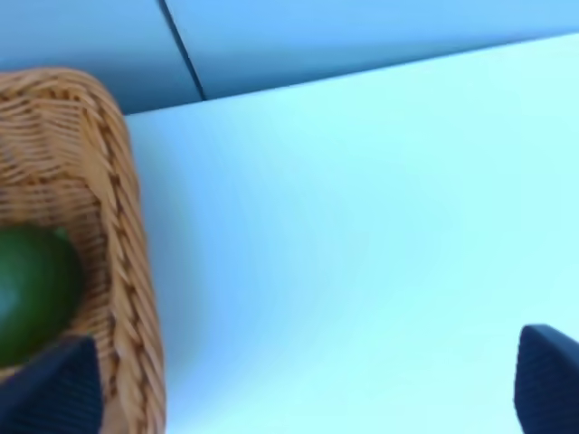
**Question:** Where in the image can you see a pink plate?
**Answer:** pink plate not visible

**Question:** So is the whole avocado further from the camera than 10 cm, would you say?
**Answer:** yes

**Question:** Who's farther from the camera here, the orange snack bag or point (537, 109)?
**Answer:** not visible

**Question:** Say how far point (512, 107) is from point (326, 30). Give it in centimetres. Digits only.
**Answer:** 12.7

